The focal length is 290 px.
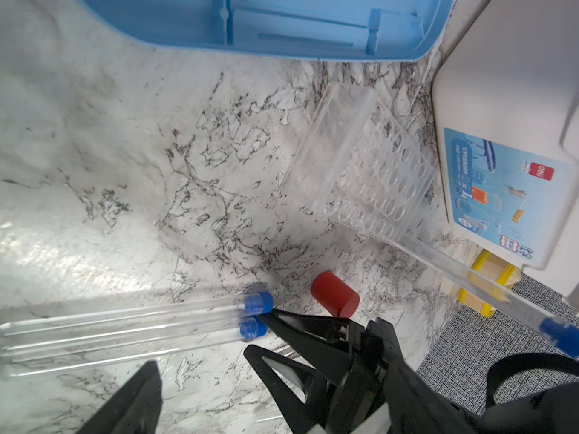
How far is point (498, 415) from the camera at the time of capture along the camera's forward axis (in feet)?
0.568

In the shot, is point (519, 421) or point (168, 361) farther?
point (168, 361)

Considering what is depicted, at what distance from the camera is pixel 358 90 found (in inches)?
6.82

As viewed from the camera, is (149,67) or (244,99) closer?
(149,67)

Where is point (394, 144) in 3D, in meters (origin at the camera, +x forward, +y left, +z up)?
(0.270, -0.096, 0.062)

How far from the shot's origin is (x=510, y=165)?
26.0cm

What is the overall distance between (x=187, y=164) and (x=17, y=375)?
0.131 m

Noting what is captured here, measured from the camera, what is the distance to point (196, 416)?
24.2cm

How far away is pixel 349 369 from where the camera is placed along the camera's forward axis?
0.191m

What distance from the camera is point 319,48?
6.39 inches

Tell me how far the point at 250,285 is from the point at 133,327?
3.32 inches

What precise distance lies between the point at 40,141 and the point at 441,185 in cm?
39.6

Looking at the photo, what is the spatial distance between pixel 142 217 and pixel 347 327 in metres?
0.172

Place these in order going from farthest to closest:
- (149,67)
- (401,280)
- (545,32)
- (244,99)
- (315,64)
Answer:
(401,280), (545,32), (315,64), (244,99), (149,67)

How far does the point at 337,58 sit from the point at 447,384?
88.2 centimetres

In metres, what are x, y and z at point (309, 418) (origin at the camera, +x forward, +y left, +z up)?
(0.200, -0.013, -0.131)

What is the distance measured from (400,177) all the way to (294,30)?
19.2cm

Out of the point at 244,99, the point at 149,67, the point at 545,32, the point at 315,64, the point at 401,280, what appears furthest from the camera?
the point at 401,280

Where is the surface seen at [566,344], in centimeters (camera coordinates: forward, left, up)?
(17.8, -16.1, -7.0)

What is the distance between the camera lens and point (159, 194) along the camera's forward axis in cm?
14.6

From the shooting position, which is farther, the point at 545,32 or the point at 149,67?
the point at 545,32

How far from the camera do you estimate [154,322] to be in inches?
6.91

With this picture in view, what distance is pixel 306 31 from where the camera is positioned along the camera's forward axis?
15.6 centimetres
